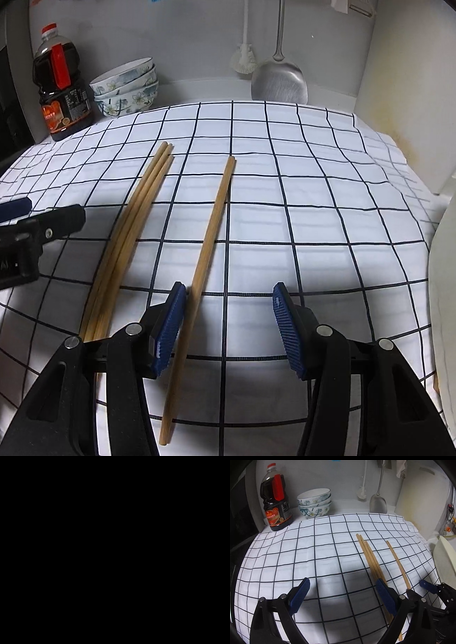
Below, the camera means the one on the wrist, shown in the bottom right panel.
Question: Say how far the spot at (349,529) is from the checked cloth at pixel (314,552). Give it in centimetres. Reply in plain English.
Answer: The straight-line distance between the spot at (349,529) and the checked cloth at pixel (314,552) is 12.2 centimetres.

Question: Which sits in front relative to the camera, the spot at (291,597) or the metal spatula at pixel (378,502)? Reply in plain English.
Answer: Comparing how far the spot at (291,597) and the metal spatula at pixel (378,502) are from the camera, the nearer is the spot at (291,597).

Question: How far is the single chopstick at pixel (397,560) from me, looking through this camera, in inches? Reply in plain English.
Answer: Measured from the camera, the single chopstick at pixel (397,560) is 7.1 inches away.

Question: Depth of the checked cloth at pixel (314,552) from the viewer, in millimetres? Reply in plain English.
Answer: From the lens, the checked cloth at pixel (314,552) is about 183 millimetres away.

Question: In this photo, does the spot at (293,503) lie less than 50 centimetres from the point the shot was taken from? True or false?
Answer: true

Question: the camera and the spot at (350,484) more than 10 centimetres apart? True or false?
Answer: true

